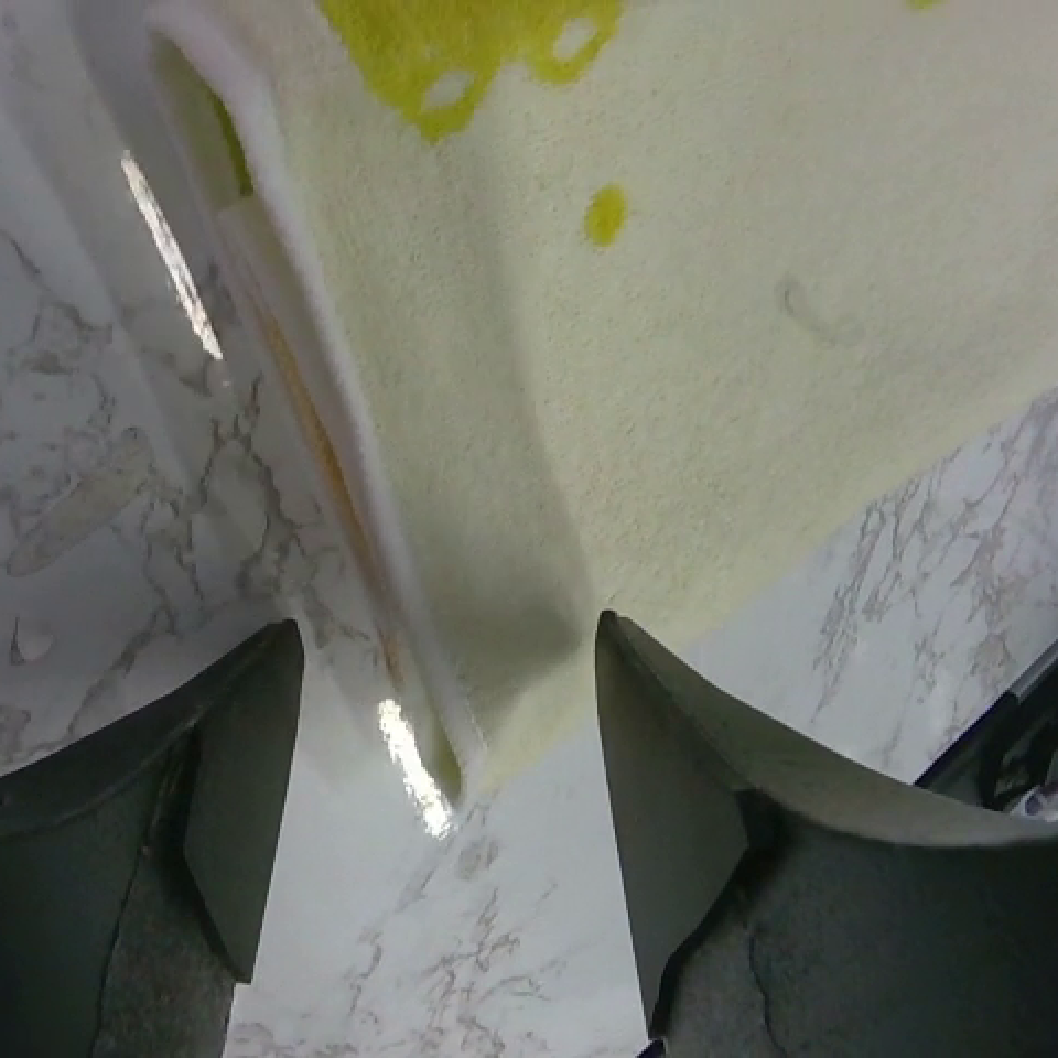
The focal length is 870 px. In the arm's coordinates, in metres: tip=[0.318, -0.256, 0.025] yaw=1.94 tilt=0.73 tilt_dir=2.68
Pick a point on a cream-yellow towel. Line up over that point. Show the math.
Cream-yellow towel: at (662, 276)
Spot straight below the gripper: (441, 639)
Error right in the picture ≈ 0.055 m
Error up in the picture ≈ 0.056 m
Picture right, in the arm's axes = (cos(yaw), sin(yaw)) = (cos(1.94), sin(1.94)) = (-0.361, 0.933)
Picture up, in the arm's axes = (-sin(yaw), cos(yaw)) = (-0.933, -0.361)
Move = error right · picture right + error up · picture up = 0.055 · (-0.361, 0.933) + 0.056 · (-0.933, -0.361) = (-0.072, 0.031) m
Goal = tip + move = (0.318, -0.256) + (-0.072, 0.031) = (0.246, -0.225) m
Length of the move = √((-0.072)² + 0.031²) = 0.078 m
Lined up to begin with (within 0.02 m)? 0.078 ≥ 0.02, so no
